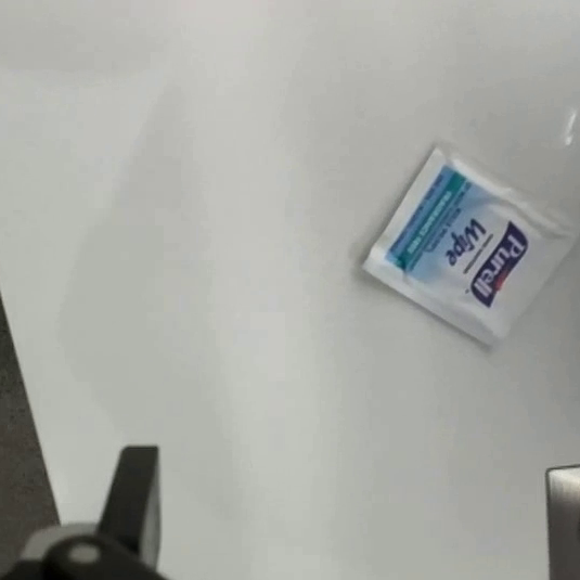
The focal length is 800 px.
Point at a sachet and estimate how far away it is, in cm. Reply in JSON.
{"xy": [467, 247], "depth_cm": 27.9}
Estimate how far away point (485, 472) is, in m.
0.308
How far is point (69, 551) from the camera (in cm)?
11.5
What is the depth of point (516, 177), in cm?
27.0
